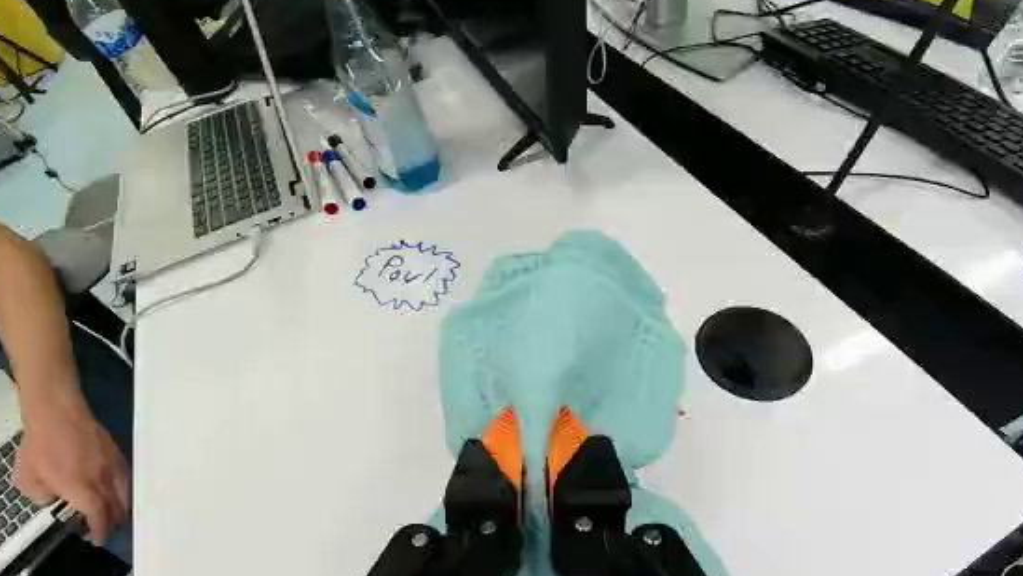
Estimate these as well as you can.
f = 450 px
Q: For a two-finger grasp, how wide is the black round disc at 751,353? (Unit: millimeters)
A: 90 millimeters
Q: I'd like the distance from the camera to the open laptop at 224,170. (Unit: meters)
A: 0.572 meters
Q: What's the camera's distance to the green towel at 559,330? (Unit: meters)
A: 0.202 meters
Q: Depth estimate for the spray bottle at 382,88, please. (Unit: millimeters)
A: 434 millimeters
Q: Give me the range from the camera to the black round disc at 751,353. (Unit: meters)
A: 0.363 meters
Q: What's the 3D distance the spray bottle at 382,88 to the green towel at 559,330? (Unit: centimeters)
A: 37.2 centimeters
